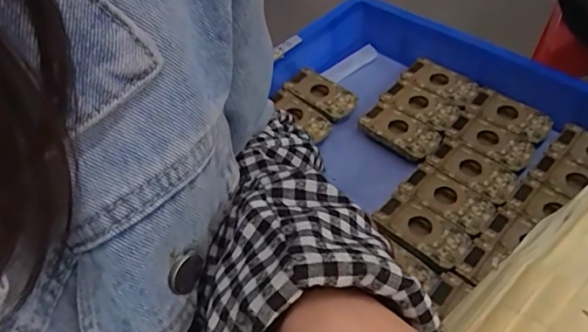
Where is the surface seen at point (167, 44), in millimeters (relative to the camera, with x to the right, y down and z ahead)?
(-45, -43, 186)

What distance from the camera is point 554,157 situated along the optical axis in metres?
0.562

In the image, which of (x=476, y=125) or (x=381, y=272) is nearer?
(x=381, y=272)

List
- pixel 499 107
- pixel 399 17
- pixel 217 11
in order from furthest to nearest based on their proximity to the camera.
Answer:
pixel 399 17 → pixel 499 107 → pixel 217 11

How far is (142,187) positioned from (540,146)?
52.6 cm

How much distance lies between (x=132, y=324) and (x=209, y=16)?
0.392 ft

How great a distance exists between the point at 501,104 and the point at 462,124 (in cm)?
6.1

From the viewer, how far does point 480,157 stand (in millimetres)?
577

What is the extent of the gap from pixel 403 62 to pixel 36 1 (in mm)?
621

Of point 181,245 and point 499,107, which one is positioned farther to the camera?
point 499,107

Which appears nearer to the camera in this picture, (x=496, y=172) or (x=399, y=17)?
(x=496, y=172)

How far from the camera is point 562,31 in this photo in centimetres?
83.4

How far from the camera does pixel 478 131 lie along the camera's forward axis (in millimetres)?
602

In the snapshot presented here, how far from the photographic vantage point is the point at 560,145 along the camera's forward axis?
1.869 feet

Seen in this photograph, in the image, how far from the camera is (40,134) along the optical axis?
6.32 inches

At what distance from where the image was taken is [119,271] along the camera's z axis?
0.180 meters

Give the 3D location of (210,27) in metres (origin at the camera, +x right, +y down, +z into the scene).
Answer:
(-0.033, -0.055, 0.205)

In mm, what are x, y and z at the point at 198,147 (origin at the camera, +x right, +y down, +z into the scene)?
(-36, -7, 195)

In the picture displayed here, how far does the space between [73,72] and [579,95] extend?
0.570 meters

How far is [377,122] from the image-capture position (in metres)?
0.625

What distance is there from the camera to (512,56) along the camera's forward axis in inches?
23.63

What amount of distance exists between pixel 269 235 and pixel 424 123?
47.1 centimetres

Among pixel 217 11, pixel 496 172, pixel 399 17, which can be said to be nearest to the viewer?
pixel 217 11
